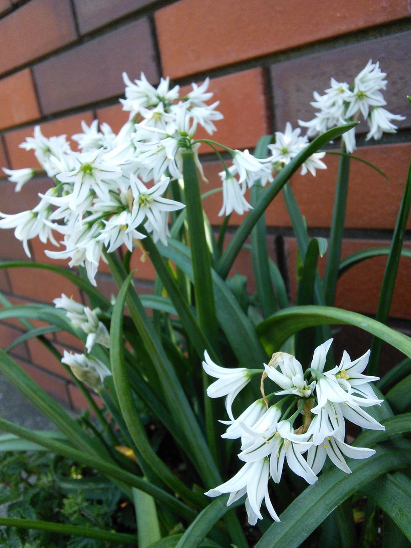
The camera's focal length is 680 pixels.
Input: What's the grasp width for the white flower cluster at pixel (293, 421)? Report lengths in centimeters. Leave out the unit.
Output: 7.0
Input: need width of the green flower stem at pixel (202, 282)
Report lengths in centimeters. Leave out the unit.
Output: 0.8
Input: which is nearer, the white flower cluster at pixel (293, 421) or the curved green leaf at pixel (131, 404)
Output: white flower cluster
